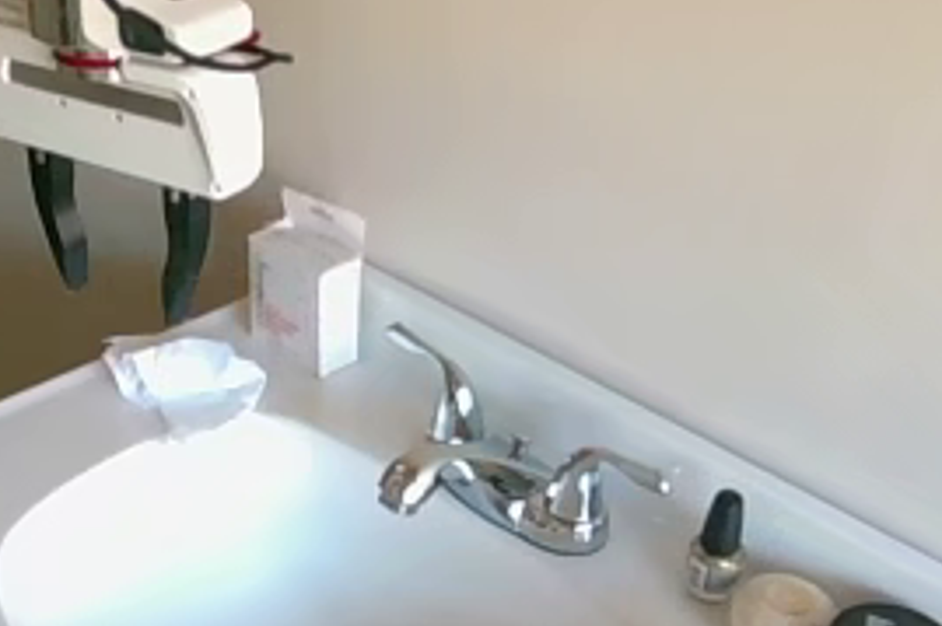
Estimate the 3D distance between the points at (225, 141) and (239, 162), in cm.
1.8
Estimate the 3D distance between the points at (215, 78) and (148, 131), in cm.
5.7
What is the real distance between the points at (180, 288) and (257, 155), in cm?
10.4
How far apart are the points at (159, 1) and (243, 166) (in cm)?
9.9
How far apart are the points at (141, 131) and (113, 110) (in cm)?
2.3
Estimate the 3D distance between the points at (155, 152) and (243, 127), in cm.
5.6
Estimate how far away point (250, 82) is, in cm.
76.7
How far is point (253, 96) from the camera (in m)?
0.769
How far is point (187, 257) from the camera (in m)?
0.829
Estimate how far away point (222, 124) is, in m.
0.752
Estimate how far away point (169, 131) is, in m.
0.771
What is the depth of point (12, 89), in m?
0.836
